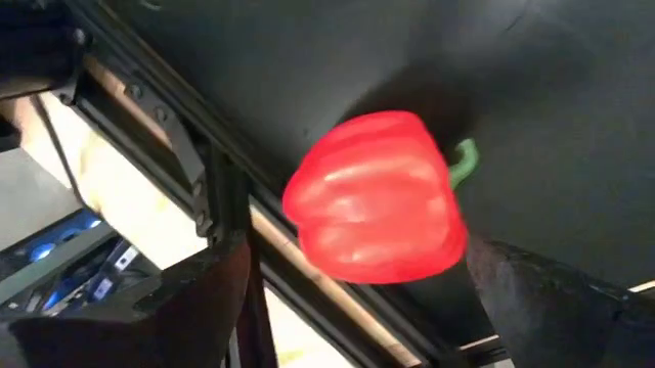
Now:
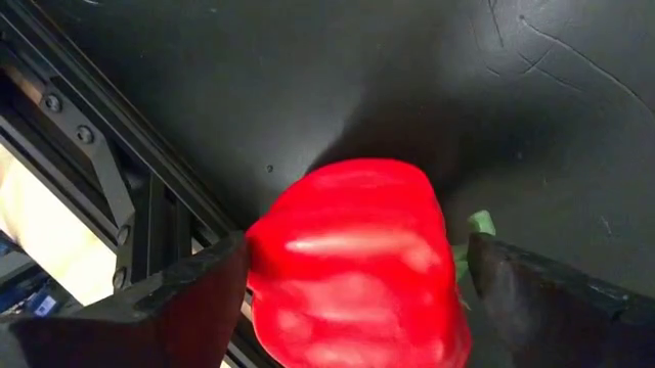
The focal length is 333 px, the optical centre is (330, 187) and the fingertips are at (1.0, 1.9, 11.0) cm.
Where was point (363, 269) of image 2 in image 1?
[375, 184]
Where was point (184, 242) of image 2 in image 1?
[243, 195]
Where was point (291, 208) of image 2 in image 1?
[317, 157]
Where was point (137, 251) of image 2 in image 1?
[211, 201]
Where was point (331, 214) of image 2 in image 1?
[346, 154]
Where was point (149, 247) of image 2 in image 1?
[219, 200]
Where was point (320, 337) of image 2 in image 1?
[351, 237]
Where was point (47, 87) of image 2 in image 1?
[130, 78]
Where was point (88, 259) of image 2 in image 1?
[161, 221]
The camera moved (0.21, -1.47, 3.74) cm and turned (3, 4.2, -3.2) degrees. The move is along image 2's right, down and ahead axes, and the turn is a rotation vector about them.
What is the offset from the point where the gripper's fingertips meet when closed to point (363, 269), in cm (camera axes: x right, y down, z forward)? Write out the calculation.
Same point in image 1: (375, 184)
Lens distortion: small
Without the rotation = (375, 184) rotated by (-3, -4.2, 3.2) degrees = (350, 203)
Parallax in y = 203 - 269 = -66 px
Pixels from centre = 203 - 187 = 16 px
Depth = (focal length · move down - pixels from centre · move ahead) / parallax = (333 · (-1.47) - 16 · 3.74) / (-66) = (-489.51 - 59.84) / (-66) = -549.35 / (-66) = 8.3 cm
Right of the camera = (x - centre x) · depth / focal length = (363 - 330) · 8.3 / 333 = 0.8 cm
Down from the camera = (y - centre y) · depth / focal length = (269 - 187) · 8.3 / 333 = 2.0 cm
From the fingertips = (right, down, depth) - fingertips = (0.8, 2.0, 8.3) - (1.0, 1.9, 11.0) = (-0.2, 0.1, -2.7) cm
Would closing now pinch that exact spot? maybe
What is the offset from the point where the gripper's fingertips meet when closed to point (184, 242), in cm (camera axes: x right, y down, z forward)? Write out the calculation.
Same point in image 1: (243, 195)
Lens distortion: small
Without the rotation = (243, 195) rotated by (-3, -4.2, 3.2) degrees = (215, 207)
Parallax in y = 207 - 242 = -35 px
Pixels from centre = 207 - 187 = 20 px
Depth = (focal length · move down - pixels from centre · move ahead) / parallax = (333 · (-1.47) - 20 · 3.74) / (-35) = (-489.51 - 74.8) / (-35) = -564.31 / (-35) = 16.1 cm
Right of the camera = (x - centre x) · depth / focal length = (184 - 330) · 16.1 / 333 = -7.1 cm
Down from the camera = (y - centre y) · depth / focal length = (242 - 187) · 16.1 / 333 = 2.7 cm
From the fingertips = (right, down, depth) - fingertips = (-7.1, 2.7, 16.1) - (1.0, 1.9, 11.0) = (-8.1, 0.8, 5.1) cm
Would closing now pinch that exact spot? no
